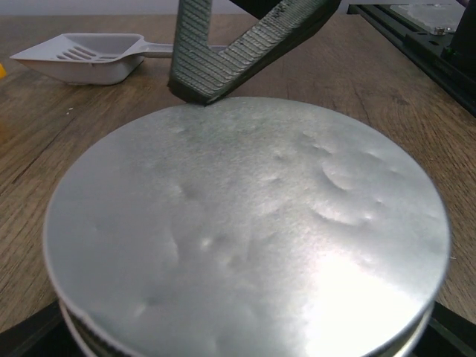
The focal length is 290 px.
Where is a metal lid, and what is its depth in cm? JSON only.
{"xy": [239, 226], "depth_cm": 5.4}
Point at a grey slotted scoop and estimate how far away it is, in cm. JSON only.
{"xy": [91, 51], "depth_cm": 32.3}
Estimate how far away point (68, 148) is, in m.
0.190
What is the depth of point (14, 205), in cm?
15.1
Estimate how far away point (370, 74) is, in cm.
27.7
